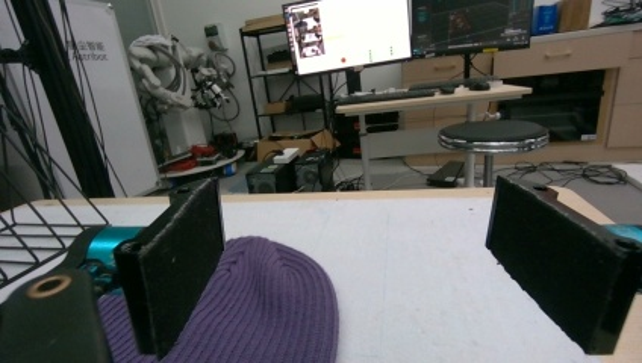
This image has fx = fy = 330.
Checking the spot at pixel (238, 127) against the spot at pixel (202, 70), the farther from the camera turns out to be the spot at pixel (238, 127).
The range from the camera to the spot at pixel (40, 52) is 117 centimeters.
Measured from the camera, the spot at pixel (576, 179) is 202 centimeters away.
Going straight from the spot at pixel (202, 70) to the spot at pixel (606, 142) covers 324 centimeters.
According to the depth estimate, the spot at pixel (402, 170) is 261 centimeters from the camera.
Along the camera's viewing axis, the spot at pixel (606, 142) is 217 centimeters out.
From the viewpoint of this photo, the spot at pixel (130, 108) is 231 centimeters away.
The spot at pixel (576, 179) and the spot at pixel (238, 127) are 302 centimeters apart.
